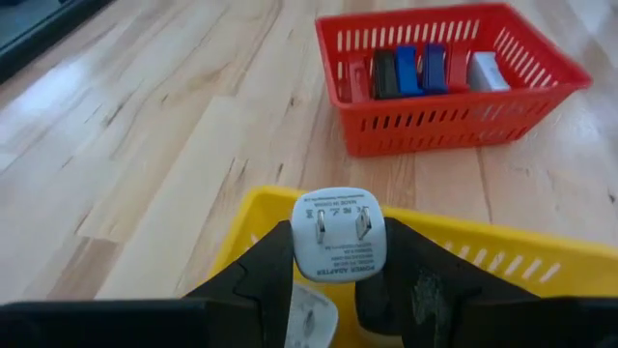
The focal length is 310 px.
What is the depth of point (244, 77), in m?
0.299
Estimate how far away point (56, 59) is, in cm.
33.7
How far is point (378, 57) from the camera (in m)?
0.241
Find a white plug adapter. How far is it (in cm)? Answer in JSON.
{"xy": [337, 235], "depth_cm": 9.7}
